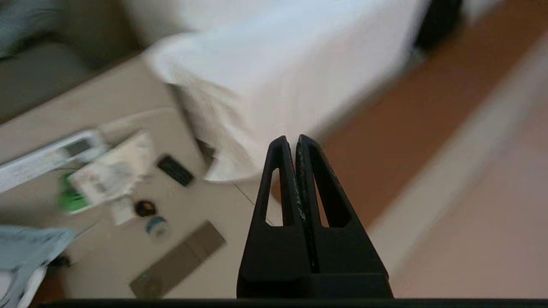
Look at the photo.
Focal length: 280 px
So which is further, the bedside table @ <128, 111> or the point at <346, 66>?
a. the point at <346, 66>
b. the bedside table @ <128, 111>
a.
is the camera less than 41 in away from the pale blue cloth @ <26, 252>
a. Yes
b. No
a.
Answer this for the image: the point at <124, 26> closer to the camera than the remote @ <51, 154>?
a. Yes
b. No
b.
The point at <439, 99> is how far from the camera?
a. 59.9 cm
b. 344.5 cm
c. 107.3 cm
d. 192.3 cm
c.
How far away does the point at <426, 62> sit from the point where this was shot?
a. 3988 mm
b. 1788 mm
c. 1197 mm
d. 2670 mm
c.
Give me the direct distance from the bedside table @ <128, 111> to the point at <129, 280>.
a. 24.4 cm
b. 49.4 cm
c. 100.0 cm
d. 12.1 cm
b.
